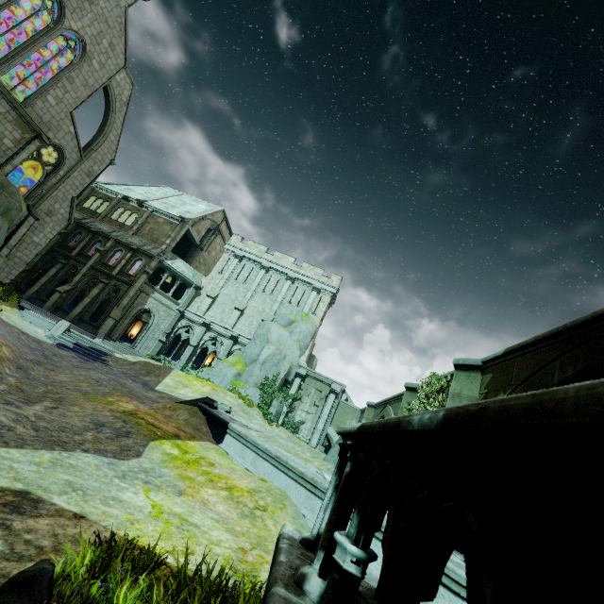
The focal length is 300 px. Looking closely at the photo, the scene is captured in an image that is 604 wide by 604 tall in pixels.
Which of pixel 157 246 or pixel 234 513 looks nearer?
pixel 234 513

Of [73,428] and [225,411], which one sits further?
[225,411]

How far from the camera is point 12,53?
61.3 feet

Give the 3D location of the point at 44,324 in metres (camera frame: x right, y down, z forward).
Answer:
(-16.09, 1.39, 18.89)

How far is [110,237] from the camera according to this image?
101 feet

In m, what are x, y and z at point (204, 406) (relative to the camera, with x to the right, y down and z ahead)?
(-4.00, 4.27, 12.36)

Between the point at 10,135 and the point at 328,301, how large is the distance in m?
27.7

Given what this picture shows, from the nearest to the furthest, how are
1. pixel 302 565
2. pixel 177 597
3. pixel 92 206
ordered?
pixel 302 565
pixel 177 597
pixel 92 206

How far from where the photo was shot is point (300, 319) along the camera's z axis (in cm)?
3052

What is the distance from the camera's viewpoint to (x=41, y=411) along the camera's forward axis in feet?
24.1

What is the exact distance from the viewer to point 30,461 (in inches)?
178

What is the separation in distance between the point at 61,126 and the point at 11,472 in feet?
92.0

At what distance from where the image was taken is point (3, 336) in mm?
12031

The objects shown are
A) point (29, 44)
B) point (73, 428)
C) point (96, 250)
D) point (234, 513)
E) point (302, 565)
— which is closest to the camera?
point (302, 565)

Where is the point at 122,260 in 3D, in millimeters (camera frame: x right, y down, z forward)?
(-17738, -4051, 29797)

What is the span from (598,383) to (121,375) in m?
21.7

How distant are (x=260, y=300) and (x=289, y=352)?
23.3 ft

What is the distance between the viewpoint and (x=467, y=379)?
30.8ft

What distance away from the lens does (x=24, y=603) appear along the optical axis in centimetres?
198

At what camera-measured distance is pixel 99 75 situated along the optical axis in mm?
23703

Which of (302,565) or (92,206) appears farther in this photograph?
(92,206)

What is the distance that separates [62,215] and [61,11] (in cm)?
1372

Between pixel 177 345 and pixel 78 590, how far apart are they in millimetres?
30112
